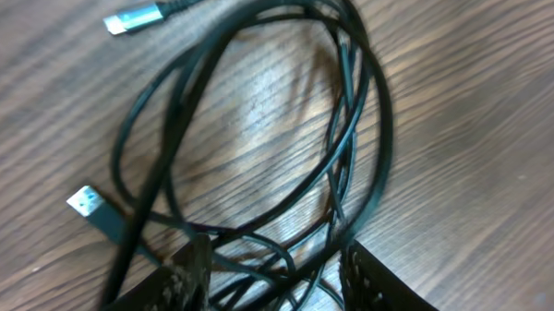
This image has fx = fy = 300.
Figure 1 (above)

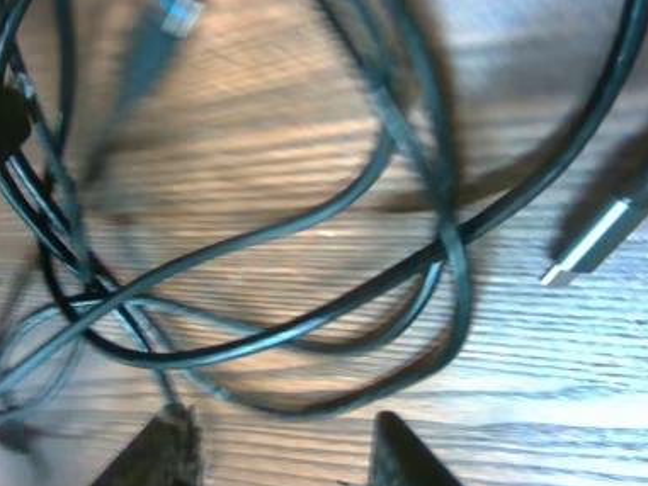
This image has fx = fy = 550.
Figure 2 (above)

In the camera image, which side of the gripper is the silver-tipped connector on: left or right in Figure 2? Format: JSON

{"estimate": "right"}

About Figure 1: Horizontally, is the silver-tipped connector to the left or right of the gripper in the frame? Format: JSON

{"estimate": "left"}

